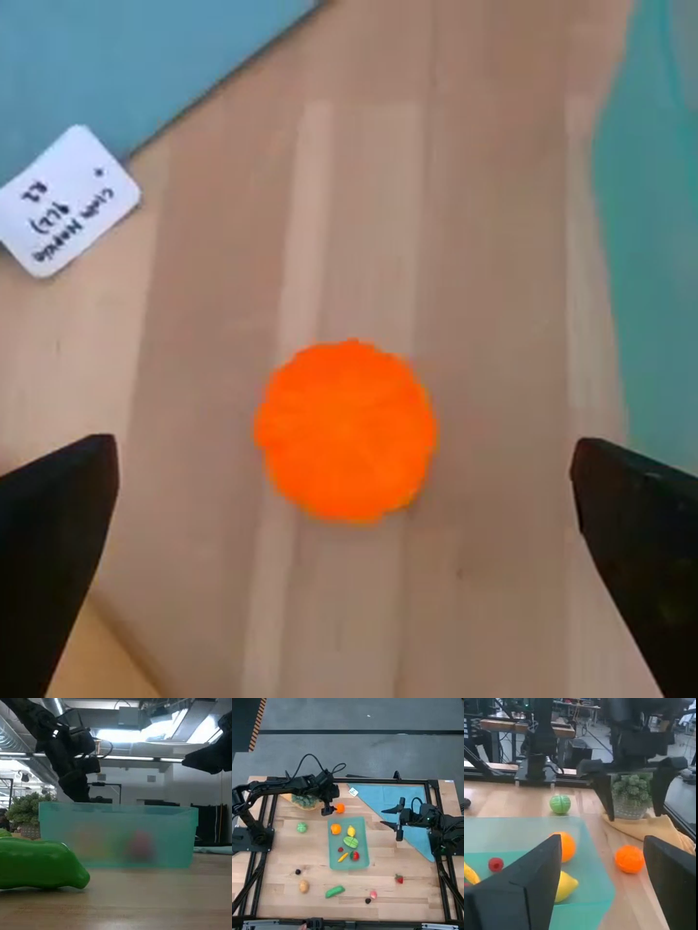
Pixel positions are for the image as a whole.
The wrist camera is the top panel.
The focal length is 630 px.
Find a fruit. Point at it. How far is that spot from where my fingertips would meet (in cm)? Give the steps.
Where the fingertips would meet: at (349, 465), depth ≈ 11.0 cm
Fruit: at (344, 431), depth ≈ 16.4 cm
Ahead = object depth - fingertip depth = 16.4 - 11.0 = 5.4 cm
Right of the fingertips ≈ 0.4 cm
Down from the fingertips ≈ 0.1 cm
Straight-line distance = √(ahead² + right² + down²) = √(5.4² + 0.4² + 0.1²) = 5.4 cm
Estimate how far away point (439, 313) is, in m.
0.21
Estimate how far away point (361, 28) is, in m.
0.24
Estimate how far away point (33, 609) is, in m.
0.08
